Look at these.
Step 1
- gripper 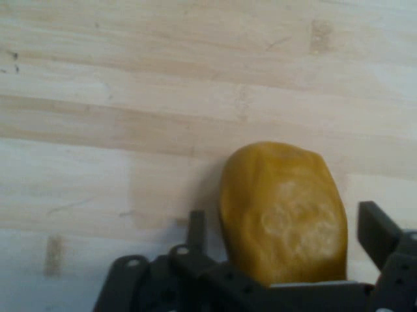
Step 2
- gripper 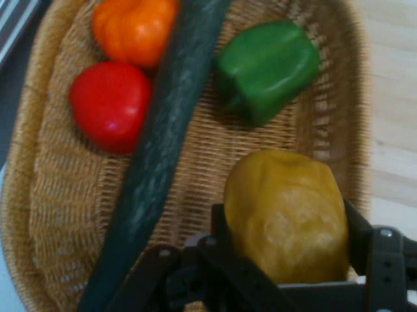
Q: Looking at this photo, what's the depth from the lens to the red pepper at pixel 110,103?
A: 280 mm
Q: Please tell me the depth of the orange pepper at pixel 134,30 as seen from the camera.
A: 283 mm
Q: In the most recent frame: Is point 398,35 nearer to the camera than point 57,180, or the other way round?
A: point 57,180
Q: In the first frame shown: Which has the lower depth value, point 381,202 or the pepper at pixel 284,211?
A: the pepper at pixel 284,211
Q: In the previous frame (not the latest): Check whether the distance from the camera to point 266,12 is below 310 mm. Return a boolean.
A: true
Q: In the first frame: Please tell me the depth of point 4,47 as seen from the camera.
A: 226 mm
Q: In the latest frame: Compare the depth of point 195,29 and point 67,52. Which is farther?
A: point 67,52
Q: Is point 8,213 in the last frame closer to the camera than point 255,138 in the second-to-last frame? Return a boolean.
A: false
